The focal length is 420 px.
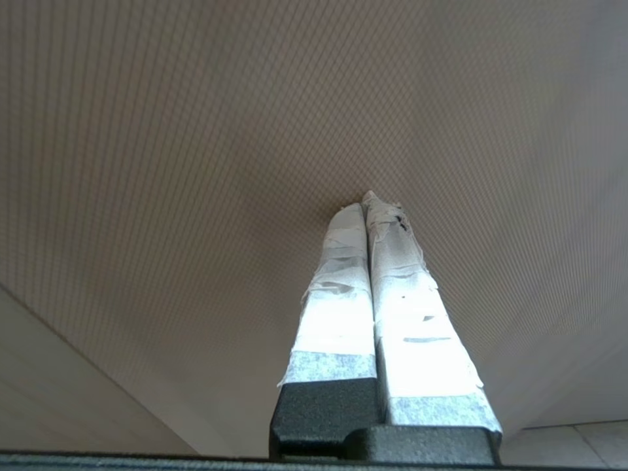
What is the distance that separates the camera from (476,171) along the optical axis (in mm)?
203

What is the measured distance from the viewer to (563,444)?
78.0 cm

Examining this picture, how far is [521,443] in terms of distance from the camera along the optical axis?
78.5 centimetres

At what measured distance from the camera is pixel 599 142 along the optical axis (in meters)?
0.208

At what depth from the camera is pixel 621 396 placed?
643 millimetres

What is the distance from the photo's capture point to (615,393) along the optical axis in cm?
62.9
